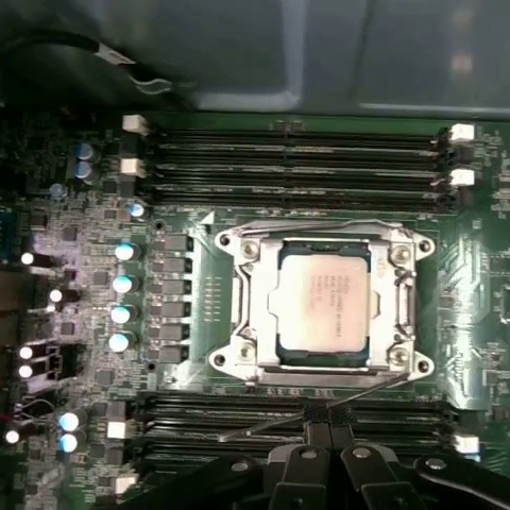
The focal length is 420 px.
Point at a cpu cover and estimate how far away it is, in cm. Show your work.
Location: (251, 308)
Endpoints: (321, 223), (321, 371)
Size in pixels = 371 - 223 = 148 px
Real size ≈ 6.8 cm
Distance from the camera = focal length · real size / size in pixels = 420 · 6.8 / 148 = 19.3 cm
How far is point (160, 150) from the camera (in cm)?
19.7
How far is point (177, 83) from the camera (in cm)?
19.0
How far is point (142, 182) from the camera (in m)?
0.189
